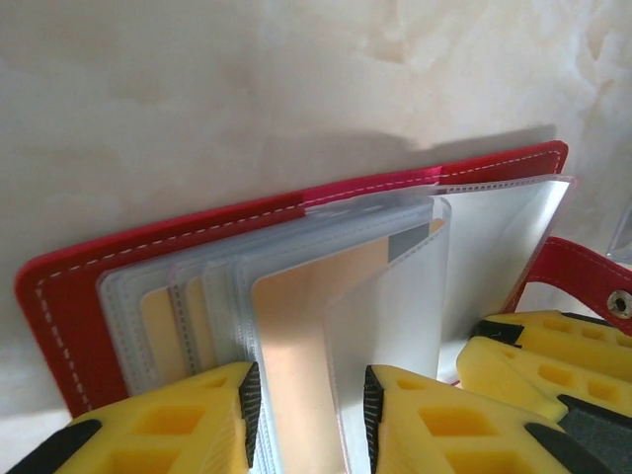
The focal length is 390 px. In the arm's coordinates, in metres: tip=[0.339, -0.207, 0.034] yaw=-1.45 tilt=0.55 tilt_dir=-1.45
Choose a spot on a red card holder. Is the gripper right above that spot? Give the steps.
Red card holder: at (55, 285)
Going straight down, the gripper lands at: (291, 355)
Offset right in the picture ≈ -0.046 m
Offset up in the picture ≈ 0.033 m
Picture right, in the arm's axes = (cos(yaw), sin(yaw)) = (cos(-1.45), sin(-1.45)) = (0.121, -0.993)
Picture up, in the arm's axes = (-sin(yaw), cos(yaw)) = (0.993, 0.121)
Move = offset right × picture right + offset up × picture up = -0.046 × (0.121, -0.993) + 0.033 × (0.993, 0.121) = (0.027, 0.050) m
Goal = tip + move = (0.339, -0.207) + (0.027, 0.050) = (0.366, -0.157) m
Distance to move = √(0.027² + 0.050²) = 0.057 m
Lined up (within 0.02 m)? 0.057 ≥ 0.02, so no
